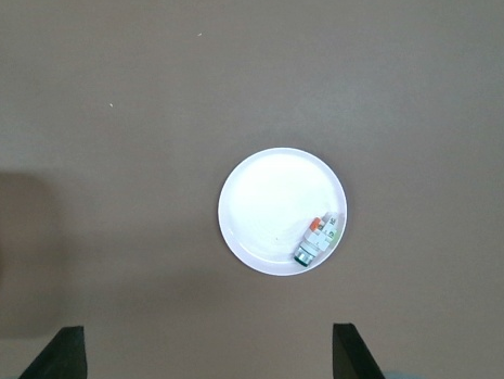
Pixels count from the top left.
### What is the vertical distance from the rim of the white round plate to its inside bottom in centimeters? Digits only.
1.4

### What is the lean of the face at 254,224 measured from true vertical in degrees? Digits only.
88

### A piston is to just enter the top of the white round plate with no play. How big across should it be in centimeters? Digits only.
17.4

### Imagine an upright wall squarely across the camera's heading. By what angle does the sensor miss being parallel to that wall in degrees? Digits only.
86

